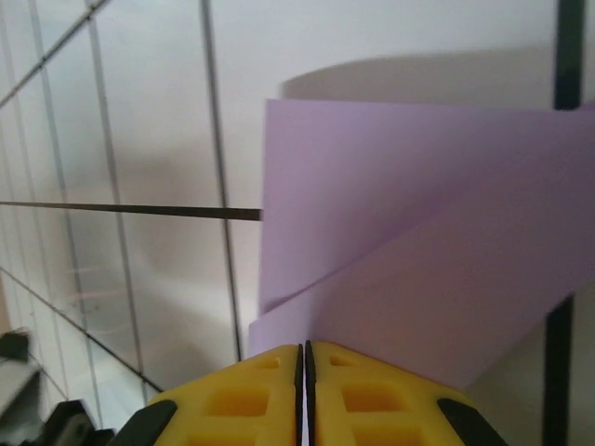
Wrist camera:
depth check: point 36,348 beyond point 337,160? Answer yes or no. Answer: Yes.
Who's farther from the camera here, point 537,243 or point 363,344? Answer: point 363,344
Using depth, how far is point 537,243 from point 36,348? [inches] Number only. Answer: 21.7
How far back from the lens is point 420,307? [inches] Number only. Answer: 3.1
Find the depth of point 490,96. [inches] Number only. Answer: 2.7
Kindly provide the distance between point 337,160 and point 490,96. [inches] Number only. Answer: 1.4
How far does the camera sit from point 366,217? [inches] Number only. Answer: 3.4
